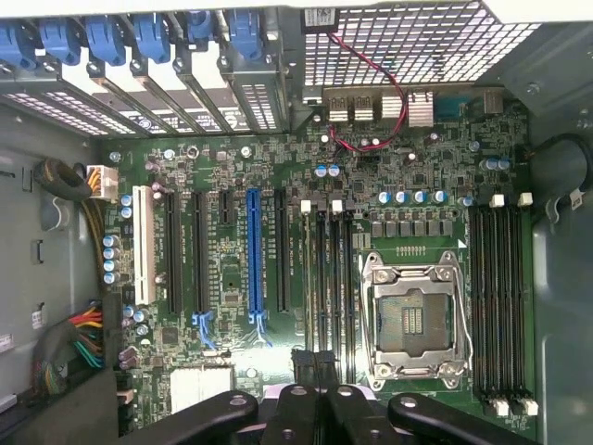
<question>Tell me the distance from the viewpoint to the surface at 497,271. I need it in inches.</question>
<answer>10.6 in</answer>
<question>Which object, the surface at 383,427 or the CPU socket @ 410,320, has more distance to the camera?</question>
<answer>the CPU socket @ 410,320</answer>
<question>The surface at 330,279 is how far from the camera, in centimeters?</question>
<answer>27.1 cm</answer>
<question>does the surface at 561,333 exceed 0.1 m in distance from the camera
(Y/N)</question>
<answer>Y</answer>
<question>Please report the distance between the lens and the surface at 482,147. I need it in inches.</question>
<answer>10.7 in</answer>
